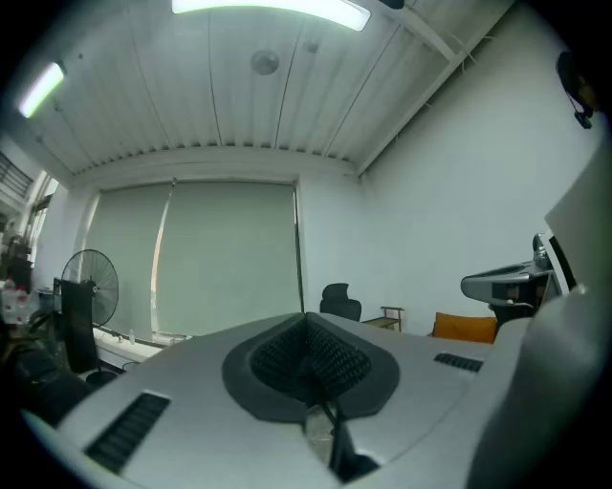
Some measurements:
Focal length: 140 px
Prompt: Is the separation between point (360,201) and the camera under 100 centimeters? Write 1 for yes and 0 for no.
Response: 0

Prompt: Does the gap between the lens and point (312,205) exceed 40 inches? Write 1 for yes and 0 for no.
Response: 1

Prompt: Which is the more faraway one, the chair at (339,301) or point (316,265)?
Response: Point (316,265).

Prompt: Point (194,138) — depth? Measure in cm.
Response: 147.9 centimeters.

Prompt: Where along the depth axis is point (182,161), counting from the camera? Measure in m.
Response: 1.528 meters.

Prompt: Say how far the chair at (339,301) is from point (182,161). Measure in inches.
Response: 107.7 inches.

